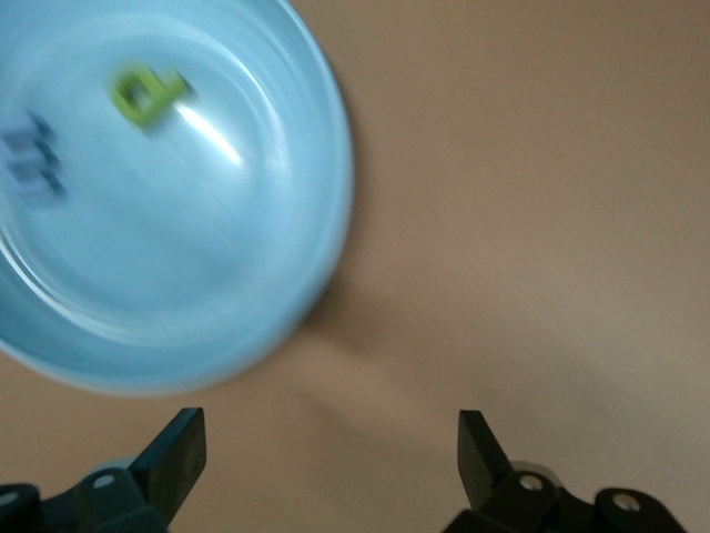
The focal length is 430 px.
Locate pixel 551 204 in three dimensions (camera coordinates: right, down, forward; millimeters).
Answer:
(93, -32, 207)

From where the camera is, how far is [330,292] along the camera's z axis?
0.698 ft

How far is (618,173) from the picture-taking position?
204 millimetres

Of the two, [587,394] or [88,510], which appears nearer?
[88,510]

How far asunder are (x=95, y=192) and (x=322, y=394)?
148 millimetres

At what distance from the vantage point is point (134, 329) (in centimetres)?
20.7

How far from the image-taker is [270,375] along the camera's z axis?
21.8 cm

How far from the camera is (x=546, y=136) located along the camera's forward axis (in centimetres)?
20.3

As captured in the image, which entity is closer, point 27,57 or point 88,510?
point 88,510

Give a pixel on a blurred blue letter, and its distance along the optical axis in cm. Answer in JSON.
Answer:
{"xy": [31, 158], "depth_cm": 20.1}

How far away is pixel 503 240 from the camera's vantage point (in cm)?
20.9

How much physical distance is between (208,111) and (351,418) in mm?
165

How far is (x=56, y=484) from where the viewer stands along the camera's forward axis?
0.227 metres

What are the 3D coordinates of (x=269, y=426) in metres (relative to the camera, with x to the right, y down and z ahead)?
(-0.046, 0.080, 0.222)

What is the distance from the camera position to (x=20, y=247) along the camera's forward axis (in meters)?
0.206

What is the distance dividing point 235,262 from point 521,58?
165 mm

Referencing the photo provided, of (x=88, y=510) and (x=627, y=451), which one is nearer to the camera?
(x=88, y=510)

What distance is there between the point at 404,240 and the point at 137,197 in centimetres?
13.0
